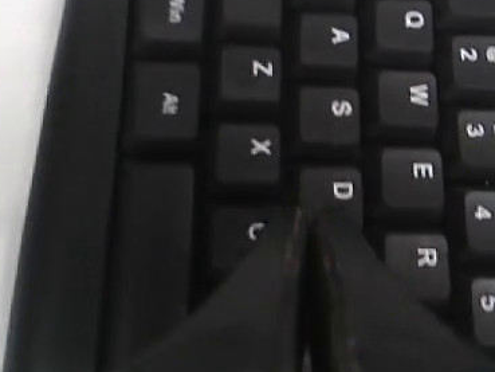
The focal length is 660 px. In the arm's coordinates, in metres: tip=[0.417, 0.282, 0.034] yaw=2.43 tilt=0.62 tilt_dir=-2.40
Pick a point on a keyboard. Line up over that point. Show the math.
Keyboard: pixel (392, 55)
Spot straight below the gripper: (295, 287)
Gap right in the image: about 0.023 m
Gap up in the image: about 0.055 m
Image right, in the arm's axes = (cos(yaw), sin(yaw)) = (cos(2.43), sin(2.43)) = (-0.757, 0.653)
Image up, in the arm's axes = (-sin(yaw), cos(yaw)) = (-0.653, -0.757)
Move = gap right * image right + gap up * image up = 0.023 * (-0.757, 0.653) + 0.055 * (-0.653, -0.757) = (-0.053, -0.027) m
Target = tip + move = (0.417, 0.282) + (-0.053, -0.027) = (0.364, 0.255) m
Length of the move = sqrt((-0.053)^2 + (-0.027)^2) = 0.059 m
Lined up already (within 0.02 m)? 0.059 >= 0.02, so no
